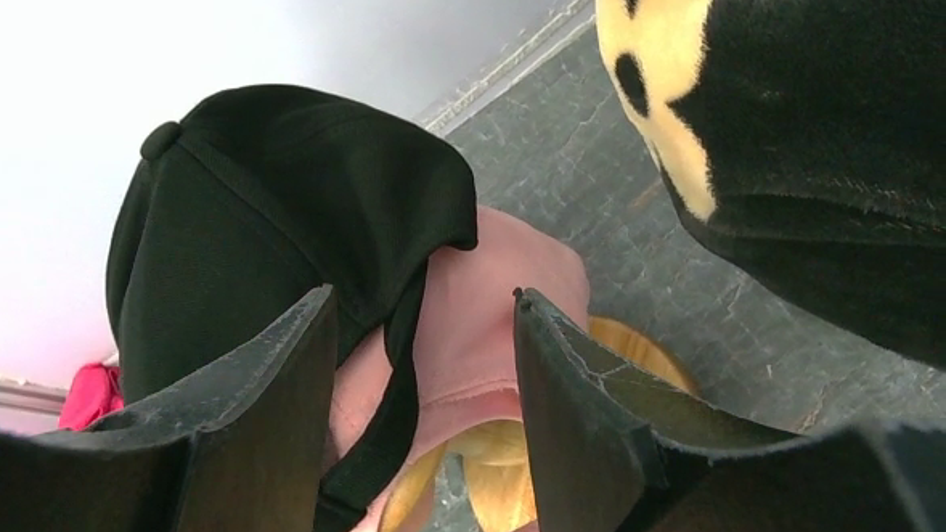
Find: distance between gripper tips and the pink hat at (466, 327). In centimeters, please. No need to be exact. approximately 5 cm
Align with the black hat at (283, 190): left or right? left
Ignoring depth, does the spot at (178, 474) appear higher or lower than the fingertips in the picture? lower
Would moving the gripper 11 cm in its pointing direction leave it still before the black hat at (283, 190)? no
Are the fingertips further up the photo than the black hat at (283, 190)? no
